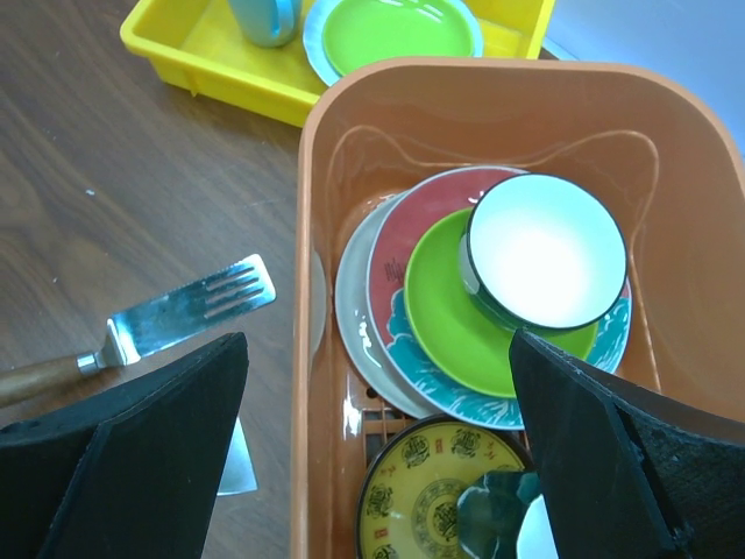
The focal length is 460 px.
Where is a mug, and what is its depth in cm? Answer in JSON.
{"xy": [270, 22], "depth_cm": 44.7}
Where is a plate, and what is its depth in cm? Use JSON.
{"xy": [435, 459], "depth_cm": 33.7}
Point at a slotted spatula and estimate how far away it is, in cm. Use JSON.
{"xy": [164, 320], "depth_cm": 39.2}
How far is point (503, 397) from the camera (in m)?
0.323
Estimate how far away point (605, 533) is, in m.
0.087
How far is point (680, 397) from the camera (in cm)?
32.5
